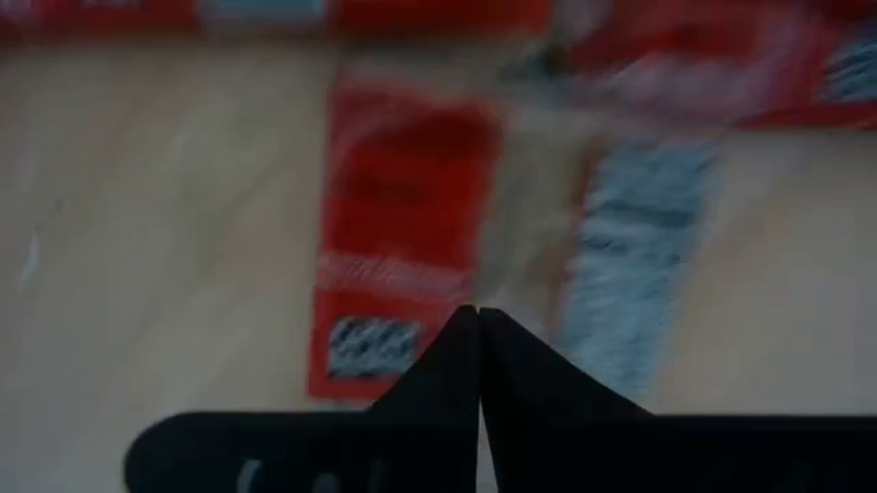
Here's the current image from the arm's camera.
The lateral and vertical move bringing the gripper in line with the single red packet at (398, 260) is 2.4cm left and 0.6cm up.
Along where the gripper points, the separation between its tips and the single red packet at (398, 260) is 3.0cm.
